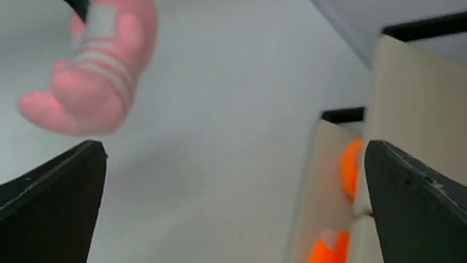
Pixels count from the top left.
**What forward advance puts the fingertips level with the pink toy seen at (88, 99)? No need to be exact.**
Something like 16 cm.

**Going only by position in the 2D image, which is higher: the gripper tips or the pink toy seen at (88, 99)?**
In the 2D image, the pink toy seen at (88, 99) appears higher than the gripper tips.

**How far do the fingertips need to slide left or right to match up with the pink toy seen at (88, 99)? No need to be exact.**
Something like 12 cm left.

